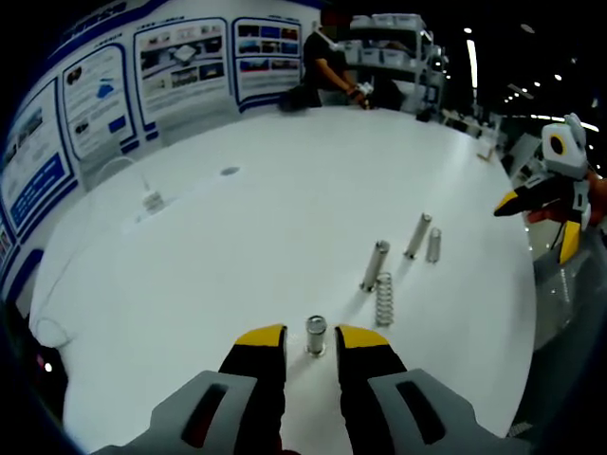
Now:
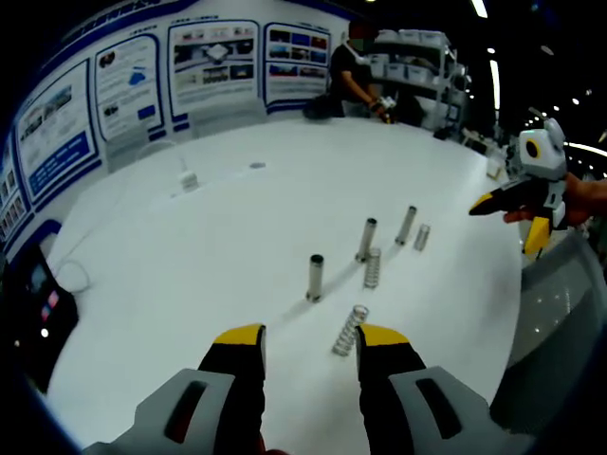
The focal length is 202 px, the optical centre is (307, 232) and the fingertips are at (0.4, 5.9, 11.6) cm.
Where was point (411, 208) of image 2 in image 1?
[423, 218]
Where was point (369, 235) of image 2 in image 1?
[379, 262]
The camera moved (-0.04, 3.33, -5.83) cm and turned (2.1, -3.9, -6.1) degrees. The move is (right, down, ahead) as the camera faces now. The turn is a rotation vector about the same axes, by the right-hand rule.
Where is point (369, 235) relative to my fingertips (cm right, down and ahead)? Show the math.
Same point in image 1: (379, 262)
Lens distortion: small
Without the rotation = (379, 262) rotated by (-2.1, 3.9, 6.1) degrees = (391, 279)
Parallax in y = 279 - 235 = 44 px
Pixels from centre = 279 - 232 = 47 px
Depth = (focal length * move down - pixels from centre * move ahead) / parallax = (202 * 3.33 - 47 * (-5.83)) / 44 = (672.66 - (-274.01)) / 44 = 946.67 / 44 = 21.5 cm
Right of the camera ≈ 6.9 cm
Down from the camera ≈ 0.3 cm
Offset = (right, down, depth) - fingertips = (6.9, 0.3, 21.5) - (0.4, 5.9, 11.6) = (6.5, -5.6, 9.9) cm
Is that point where the fingertips would close? no
